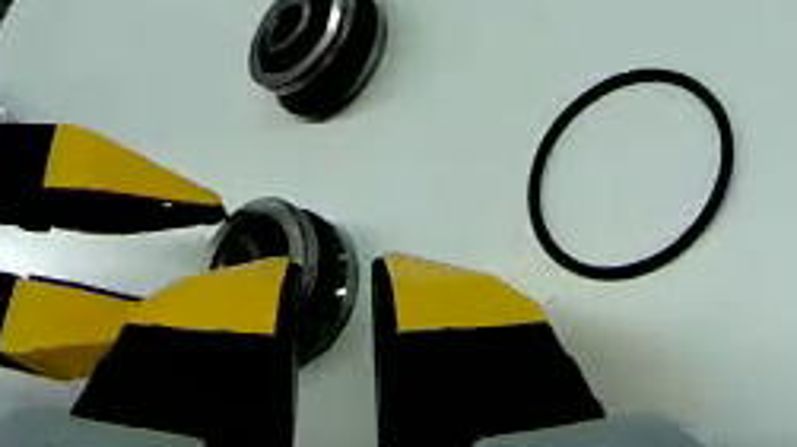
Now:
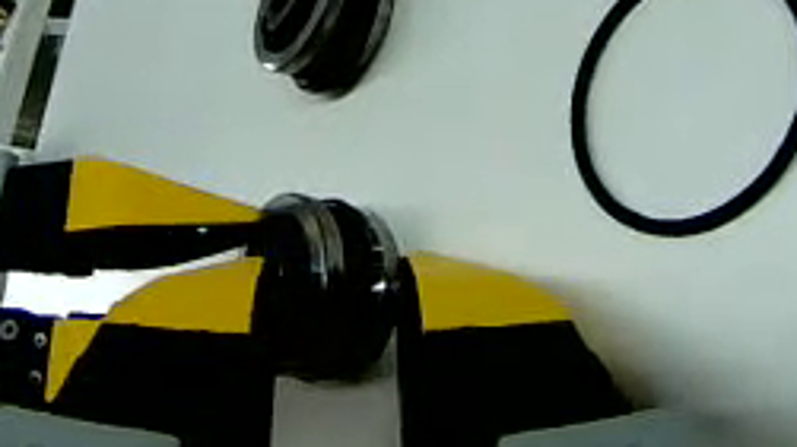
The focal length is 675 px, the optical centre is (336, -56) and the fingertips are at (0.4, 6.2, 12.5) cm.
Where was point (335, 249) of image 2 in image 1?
[312, 255]
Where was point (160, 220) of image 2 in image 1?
[128, 190]
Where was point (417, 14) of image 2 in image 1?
[402, 64]
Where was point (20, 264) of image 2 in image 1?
out of view
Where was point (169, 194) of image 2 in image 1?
[139, 168]
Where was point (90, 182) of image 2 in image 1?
[69, 147]
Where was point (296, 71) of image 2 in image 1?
[286, 93]
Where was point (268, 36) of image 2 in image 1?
[265, 58]
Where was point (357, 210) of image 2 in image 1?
[327, 223]
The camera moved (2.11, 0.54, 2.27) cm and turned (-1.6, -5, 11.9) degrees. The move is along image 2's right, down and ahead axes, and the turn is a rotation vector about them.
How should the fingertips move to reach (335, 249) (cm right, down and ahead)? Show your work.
In image 1: (312, 255)
Lens distortion: significant, but it mostly cancels in the depth
With the camera's turn undone = (312, 255) rotated by (1.6, 5, -11.9) degrees = (433, 226)
Shift in x = 433 − 335 = 98 px
Pixels from centre = 433 − 336 = 97 px
Depth = (focal length × move right − pixels from centre × move ahead) / shift = (675 × 2.11 − 97 × 2.27) / 98 = (1424.25 − 220.19) / 98 = 1204.06 / 98 = 12.3 cm
Right of the camera ≈ 0.0 cm
Down from the camera ≈ 6.0 cm
Offset = (right, down, depth) − fingertips = (0.0, 6.0, 12.3) − (0.4, 6.2, 12.5) = (-0.4, -0.2, -0.2) cm
Between the fingers? yes
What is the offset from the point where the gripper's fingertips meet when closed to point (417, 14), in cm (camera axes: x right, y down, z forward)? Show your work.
In image 1: (402, 64)
Lens distortion: small
With the camera's turn undone = (402, 64) rotated by (1.6, 5, -11.9) degrees = (483, 24)
Shift in x = 483 − 417 = 66 px
Pixels from centre = 483 − 336 = 147 px
Depth = (focal length × move right − pixels from centre × move ahead) / shift = (675 × 2.11 − 147 × 2.27) / 66 = (1424.25 − 333.69) / 66 = 1090.56 / 66 = 16.5 cm
Right of the camera = (x − centre x) × depth / focal length = (417 − 336) × 16.5 / 675 = 2.0 cm
Down from the camera = (y − centre y) × depth / focal length = (14 − (-56)) × 16.5 / 675 = 1.7 cm
Offset = (right, down, depth) − fingertips = (2.0, 1.7, 16.5) − (0.4, 6.2, 12.5) = (1.6, -4.5, 4.0) cm
Between the fingers? no
